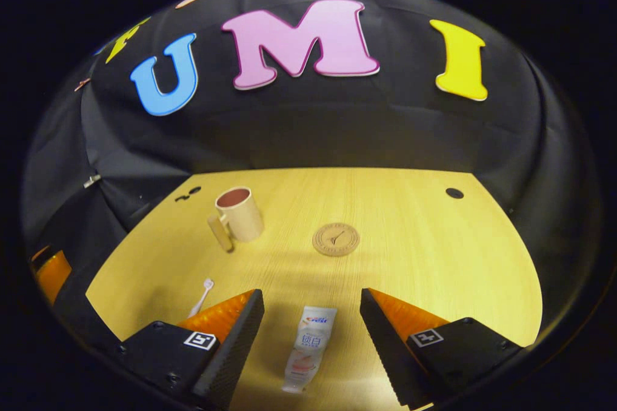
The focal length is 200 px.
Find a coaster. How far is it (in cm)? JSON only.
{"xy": [336, 238], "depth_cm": 37.3}
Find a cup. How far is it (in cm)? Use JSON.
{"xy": [239, 215], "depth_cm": 35.1}
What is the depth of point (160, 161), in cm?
64.4
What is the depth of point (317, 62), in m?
0.34
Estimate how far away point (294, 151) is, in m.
0.59
